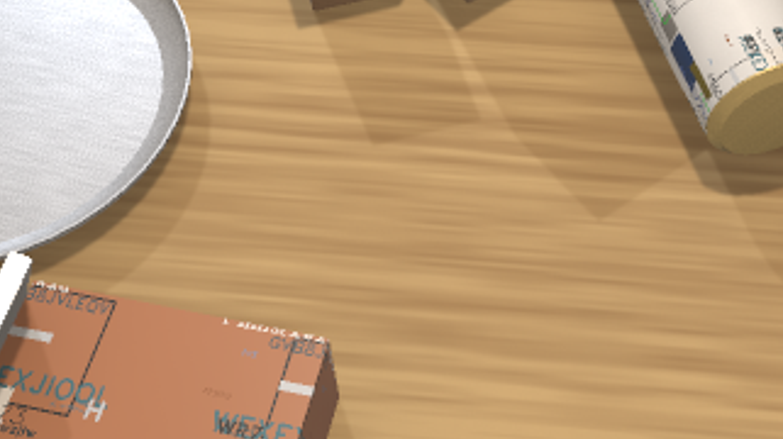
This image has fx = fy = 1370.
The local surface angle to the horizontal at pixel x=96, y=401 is 0°.
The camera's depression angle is 57°.
